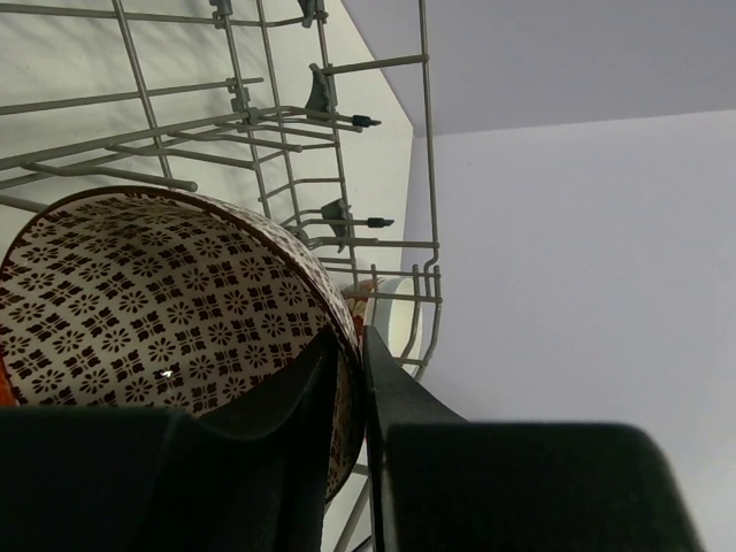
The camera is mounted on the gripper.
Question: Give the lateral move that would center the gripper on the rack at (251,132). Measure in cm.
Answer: 8.5 centimetres to the left.

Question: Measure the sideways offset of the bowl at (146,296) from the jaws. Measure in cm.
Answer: 8.0 centimetres to the left.

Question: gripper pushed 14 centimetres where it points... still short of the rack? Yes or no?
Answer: Yes.

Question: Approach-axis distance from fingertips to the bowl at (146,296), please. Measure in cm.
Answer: 2.4 centimetres.

